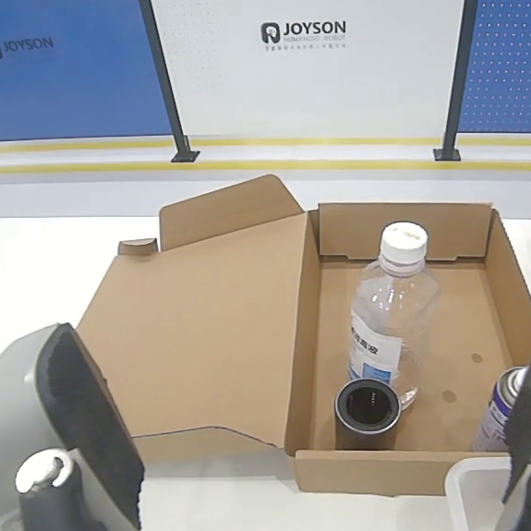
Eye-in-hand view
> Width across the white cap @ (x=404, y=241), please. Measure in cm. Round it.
3 cm.
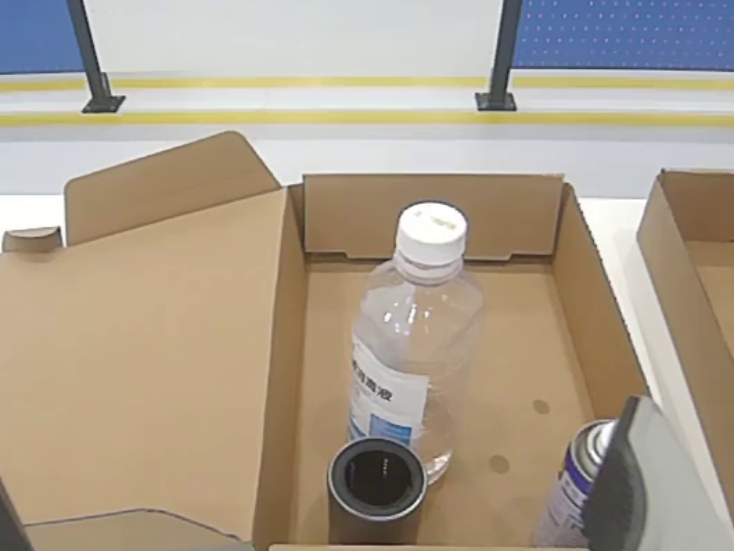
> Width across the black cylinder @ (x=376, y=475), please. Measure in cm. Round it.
5 cm.
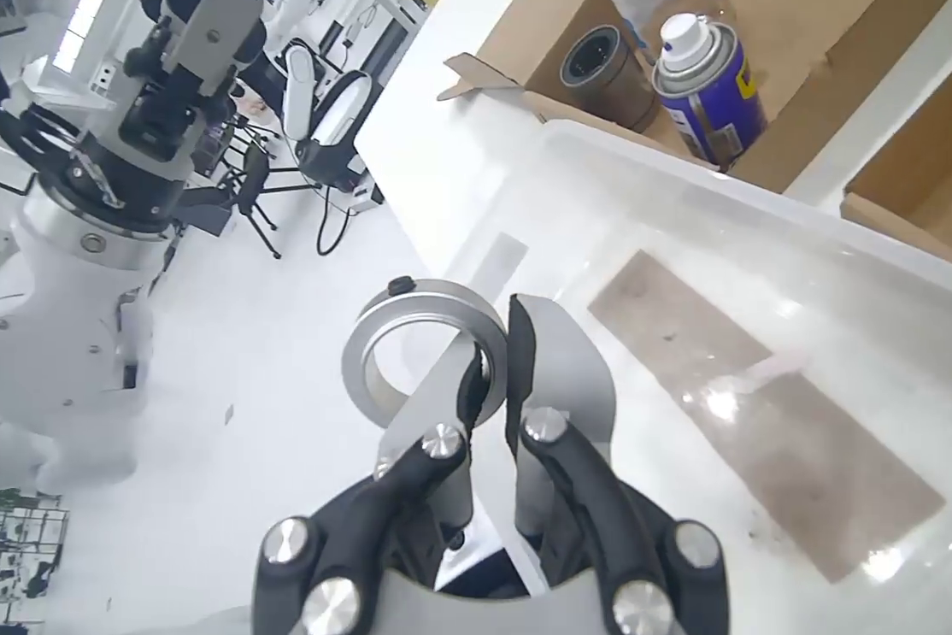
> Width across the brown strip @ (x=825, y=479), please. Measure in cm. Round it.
6 cm.
